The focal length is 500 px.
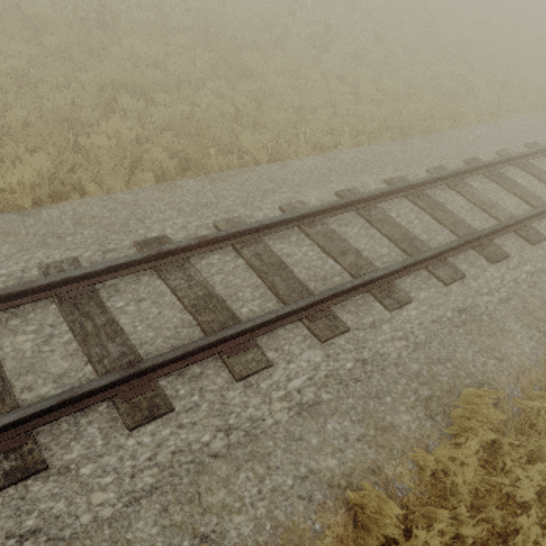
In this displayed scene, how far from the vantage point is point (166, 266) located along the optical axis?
6.27 metres

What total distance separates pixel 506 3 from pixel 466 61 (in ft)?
35.5

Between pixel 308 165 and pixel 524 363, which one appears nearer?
pixel 524 363

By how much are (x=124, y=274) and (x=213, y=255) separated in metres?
1.11

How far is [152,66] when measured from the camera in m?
12.5

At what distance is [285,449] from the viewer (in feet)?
15.4

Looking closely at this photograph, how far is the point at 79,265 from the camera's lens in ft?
20.2

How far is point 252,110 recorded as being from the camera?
11188mm

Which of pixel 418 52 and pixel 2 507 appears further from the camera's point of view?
pixel 418 52

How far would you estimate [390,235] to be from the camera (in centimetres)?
729

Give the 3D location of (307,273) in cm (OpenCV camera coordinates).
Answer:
(48, 2, 653)

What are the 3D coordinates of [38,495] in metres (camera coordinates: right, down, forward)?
(-1.82, 1.77, 4.12)

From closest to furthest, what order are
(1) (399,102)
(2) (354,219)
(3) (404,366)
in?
(3) (404,366), (2) (354,219), (1) (399,102)

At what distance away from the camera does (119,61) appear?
12.6 metres

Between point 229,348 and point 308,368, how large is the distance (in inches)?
34.2

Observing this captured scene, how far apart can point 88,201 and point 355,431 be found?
5.03 meters

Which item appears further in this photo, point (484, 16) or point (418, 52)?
point (484, 16)

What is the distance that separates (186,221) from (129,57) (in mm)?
7614

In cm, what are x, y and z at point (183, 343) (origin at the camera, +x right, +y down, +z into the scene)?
(-91, 77, 544)

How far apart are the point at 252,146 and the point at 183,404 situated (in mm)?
6127

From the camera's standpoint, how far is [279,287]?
618 cm

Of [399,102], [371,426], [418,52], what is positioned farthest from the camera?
[418,52]

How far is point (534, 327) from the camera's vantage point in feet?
20.8
